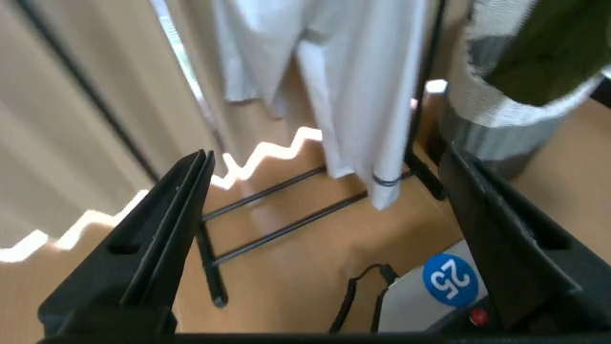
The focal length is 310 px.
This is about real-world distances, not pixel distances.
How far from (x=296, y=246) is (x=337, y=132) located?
40.0 cm

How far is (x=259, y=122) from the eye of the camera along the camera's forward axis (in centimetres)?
105.1

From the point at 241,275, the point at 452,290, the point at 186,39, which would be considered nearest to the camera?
the point at 452,290

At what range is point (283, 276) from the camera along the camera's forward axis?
895 mm

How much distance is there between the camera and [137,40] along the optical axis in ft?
2.326

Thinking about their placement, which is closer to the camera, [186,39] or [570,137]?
[186,39]

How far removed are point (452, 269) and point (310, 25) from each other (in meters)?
0.528

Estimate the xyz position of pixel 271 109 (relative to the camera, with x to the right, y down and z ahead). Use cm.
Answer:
(-8.8, -17.9, 88.5)

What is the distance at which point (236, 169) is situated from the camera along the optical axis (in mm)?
1097

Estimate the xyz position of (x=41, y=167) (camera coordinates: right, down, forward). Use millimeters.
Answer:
(-714, -13, 842)

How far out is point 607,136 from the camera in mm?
1081

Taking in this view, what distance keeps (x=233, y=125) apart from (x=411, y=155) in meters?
0.618

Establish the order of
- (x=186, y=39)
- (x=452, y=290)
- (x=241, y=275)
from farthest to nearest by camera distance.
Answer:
(x=241, y=275) > (x=186, y=39) > (x=452, y=290)

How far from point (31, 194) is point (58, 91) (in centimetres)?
35.9

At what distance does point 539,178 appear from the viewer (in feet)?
3.308

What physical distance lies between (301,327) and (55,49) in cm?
77.7

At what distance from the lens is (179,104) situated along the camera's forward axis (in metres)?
0.849

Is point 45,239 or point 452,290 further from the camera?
point 45,239

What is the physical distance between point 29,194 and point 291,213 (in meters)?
0.753

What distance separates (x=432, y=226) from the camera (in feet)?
3.110

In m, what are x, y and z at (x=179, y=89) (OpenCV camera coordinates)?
(-0.322, -0.216, 0.808)

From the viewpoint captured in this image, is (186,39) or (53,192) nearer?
(186,39)

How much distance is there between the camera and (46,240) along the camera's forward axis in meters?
0.997
